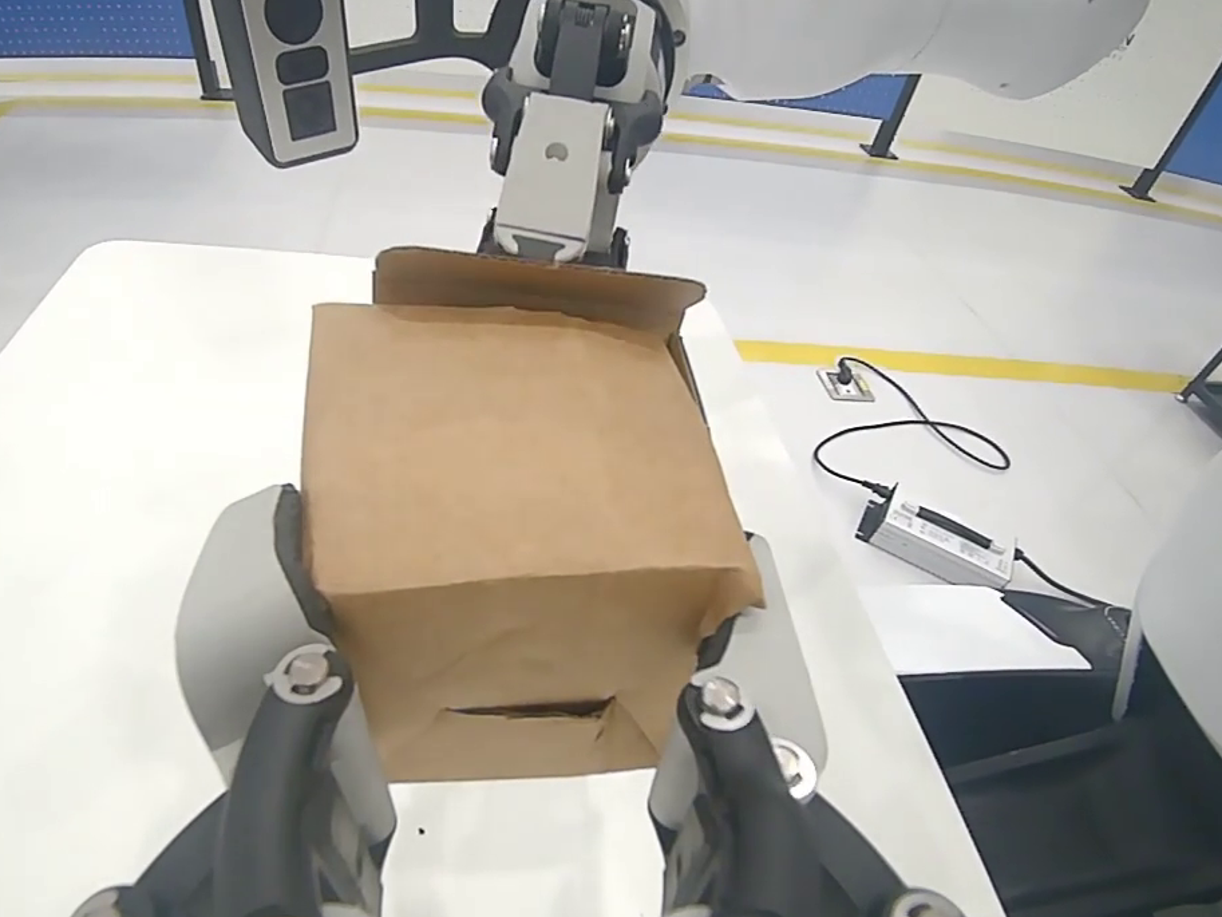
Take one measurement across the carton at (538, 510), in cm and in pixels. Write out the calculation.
Real size: about 7.5 cm
Edges: (303, 518), (734, 505)
Size in the image = sqrt((734 - 303)^2 + (518 - 505)^2) = 431 px
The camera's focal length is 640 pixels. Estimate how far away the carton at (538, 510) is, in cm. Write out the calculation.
Distance from the camera = focal length * real size / size in the image = 640 * 7.5 / 431 = 11.1 cm
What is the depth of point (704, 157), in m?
2.55
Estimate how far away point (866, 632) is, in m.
0.40
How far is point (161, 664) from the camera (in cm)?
32.0
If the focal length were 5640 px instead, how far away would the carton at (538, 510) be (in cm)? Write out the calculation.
Distance from the camera = focal length * real size / size in the image = 5640 * 7.5 / 431 = 98.1 cm
